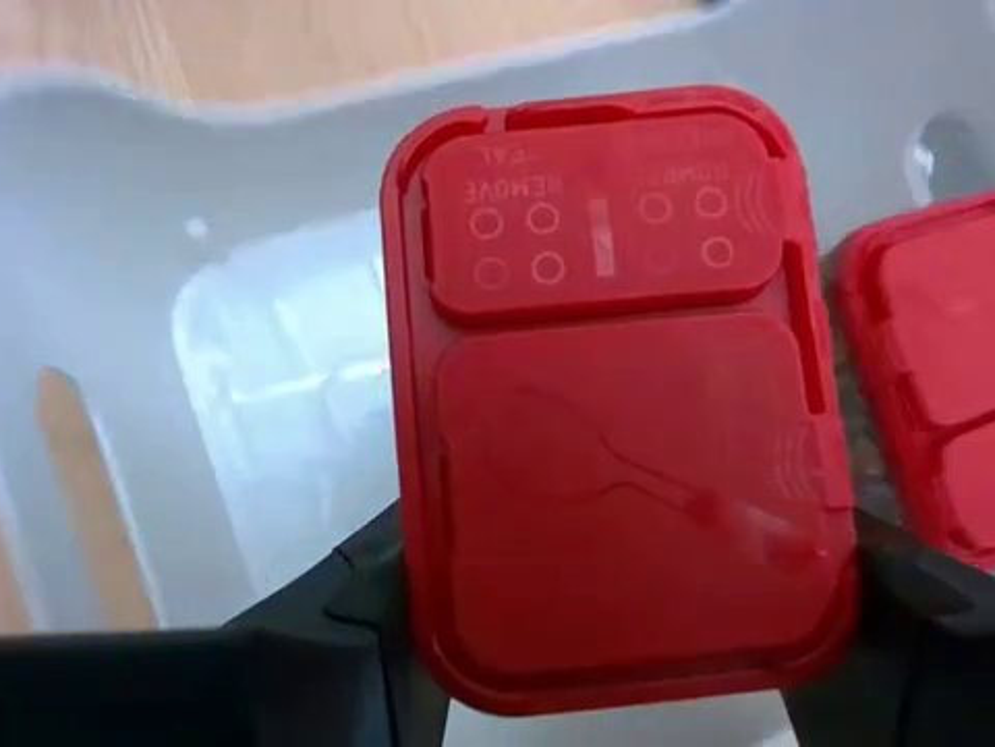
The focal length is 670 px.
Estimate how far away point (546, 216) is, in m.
0.071
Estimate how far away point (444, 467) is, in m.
0.069
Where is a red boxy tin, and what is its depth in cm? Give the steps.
Position in the image: (629, 499)
Endpoints: (589, 99), (644, 700)
Span in pixels = √((644 - 589)² + (700 - 99)²) = 604 px
Physical span ≈ 6.4 cm
Distance from the camera = focal length × physical span / span in pixels = 670 × 6.4 / 604 = 7.1 cm
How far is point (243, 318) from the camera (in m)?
0.176
